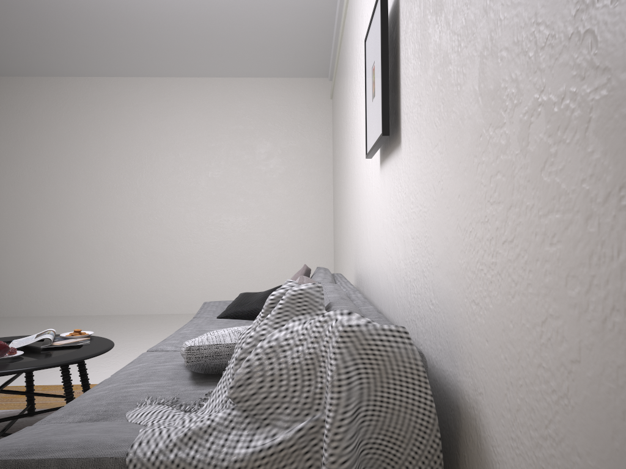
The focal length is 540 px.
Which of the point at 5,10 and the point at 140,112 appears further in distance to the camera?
the point at 140,112

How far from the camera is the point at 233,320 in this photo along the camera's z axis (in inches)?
133

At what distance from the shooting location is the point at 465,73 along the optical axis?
119cm

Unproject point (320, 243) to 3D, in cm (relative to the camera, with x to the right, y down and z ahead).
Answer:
(-20, 11, 743)

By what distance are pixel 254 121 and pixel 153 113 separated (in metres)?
1.37

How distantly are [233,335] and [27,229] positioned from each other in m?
6.47

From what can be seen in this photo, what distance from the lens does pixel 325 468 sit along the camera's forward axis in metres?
1.10

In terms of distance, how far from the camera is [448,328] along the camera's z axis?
1.36 meters

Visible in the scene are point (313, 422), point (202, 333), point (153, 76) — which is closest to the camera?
point (313, 422)

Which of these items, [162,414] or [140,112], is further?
[140,112]

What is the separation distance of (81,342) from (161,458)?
1.84m

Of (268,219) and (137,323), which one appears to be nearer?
(137,323)

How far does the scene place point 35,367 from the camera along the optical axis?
2.24m

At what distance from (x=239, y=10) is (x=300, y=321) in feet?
15.2

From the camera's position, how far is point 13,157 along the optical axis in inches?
285

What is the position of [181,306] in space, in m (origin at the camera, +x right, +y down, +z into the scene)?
(-2.07, 0.96, 7.33)

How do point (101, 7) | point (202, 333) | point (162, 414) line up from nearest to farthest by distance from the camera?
point (162, 414)
point (202, 333)
point (101, 7)

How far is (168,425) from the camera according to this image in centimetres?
135

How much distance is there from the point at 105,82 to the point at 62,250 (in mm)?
2337

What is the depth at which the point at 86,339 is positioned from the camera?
2850mm

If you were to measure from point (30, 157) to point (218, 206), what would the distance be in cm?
258

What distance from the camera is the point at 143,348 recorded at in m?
4.94

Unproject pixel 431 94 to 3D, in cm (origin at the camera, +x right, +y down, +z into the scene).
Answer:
(27, -40, 152)
